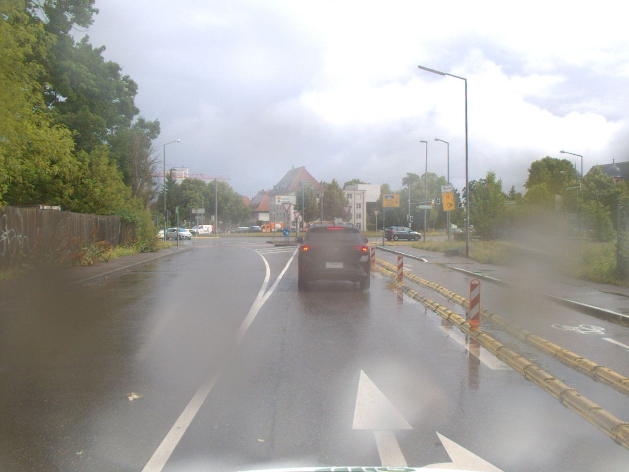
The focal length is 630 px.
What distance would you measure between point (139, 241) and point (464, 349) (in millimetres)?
32582

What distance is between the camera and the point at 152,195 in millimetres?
48266

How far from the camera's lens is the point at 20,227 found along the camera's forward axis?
2036 cm

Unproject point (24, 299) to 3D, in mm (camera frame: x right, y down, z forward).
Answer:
(-6115, 1280, 13556)

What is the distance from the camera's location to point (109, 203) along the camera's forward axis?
40411 millimetres

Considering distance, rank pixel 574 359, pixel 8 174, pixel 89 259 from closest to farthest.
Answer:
1. pixel 574 359
2. pixel 8 174
3. pixel 89 259

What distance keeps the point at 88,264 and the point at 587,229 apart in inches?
1740

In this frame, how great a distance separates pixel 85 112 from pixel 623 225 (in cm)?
3446

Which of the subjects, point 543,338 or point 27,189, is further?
point 27,189

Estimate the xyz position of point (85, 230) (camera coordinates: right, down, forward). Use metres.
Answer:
(-10.04, -0.22, 28.15)

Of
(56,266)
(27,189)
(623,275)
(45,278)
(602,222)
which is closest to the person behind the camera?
(623,275)

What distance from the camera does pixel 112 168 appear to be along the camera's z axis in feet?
133

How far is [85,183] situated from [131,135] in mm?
12474

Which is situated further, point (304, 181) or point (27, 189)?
point (304, 181)

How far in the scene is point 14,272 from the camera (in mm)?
19381

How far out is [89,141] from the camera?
44.2 meters

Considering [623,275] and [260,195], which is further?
[260,195]

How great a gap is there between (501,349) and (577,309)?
5.28 m

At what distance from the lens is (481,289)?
30.3ft

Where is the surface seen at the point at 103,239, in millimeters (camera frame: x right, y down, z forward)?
(-10231, 171, 31084)

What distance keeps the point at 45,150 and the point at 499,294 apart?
9.68m

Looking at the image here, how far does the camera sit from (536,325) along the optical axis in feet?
29.4

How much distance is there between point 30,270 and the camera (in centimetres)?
2049
